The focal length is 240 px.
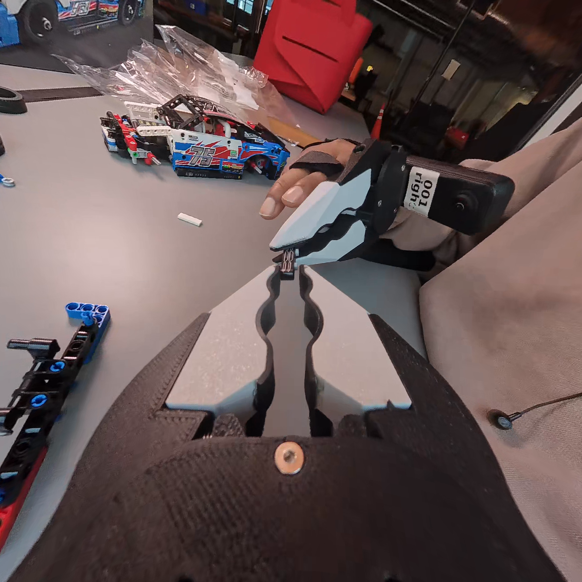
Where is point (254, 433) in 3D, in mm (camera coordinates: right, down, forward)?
(-23, 88, 151)

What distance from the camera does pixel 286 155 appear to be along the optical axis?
403mm

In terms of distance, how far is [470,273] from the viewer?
0.862 feet

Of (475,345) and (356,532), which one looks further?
(475,345)

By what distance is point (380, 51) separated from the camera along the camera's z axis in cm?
411.7

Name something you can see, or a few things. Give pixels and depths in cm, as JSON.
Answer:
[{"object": "red bag", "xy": [312, 53], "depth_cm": 76.3}, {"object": "grey table", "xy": [126, 252], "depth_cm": 21.1}, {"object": "black sub-assembly", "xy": [44, 384], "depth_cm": 11.9}, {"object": "small white tile", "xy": [189, 219], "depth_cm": 26.6}, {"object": "short black beam", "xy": [288, 266], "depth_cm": 15.3}, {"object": "part-built car", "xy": [195, 146], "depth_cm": 32.2}]

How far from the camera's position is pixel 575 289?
0.176 metres

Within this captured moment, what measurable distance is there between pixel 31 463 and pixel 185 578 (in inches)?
4.74

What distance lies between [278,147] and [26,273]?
1.170 feet

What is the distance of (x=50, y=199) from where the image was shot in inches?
8.69

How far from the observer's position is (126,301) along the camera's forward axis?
18.1cm

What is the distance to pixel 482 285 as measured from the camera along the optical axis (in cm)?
24.2

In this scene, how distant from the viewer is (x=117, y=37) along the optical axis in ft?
1.485

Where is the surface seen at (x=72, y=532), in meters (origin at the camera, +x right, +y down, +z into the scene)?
(-0.039, 0.043, 0.043)

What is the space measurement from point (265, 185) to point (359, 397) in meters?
0.395

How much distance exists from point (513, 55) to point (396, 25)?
1856 mm

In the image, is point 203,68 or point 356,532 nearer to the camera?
point 356,532

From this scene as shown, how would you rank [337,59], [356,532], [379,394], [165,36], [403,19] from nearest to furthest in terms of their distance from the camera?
1. [356,532]
2. [379,394]
3. [165,36]
4. [337,59]
5. [403,19]
